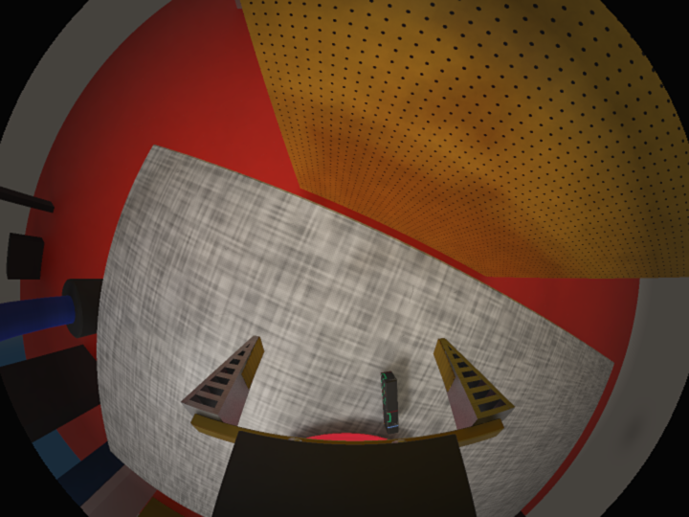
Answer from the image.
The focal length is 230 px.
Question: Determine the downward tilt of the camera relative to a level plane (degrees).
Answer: 85°

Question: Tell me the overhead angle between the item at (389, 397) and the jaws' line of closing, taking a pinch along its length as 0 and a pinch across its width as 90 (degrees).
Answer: 83°

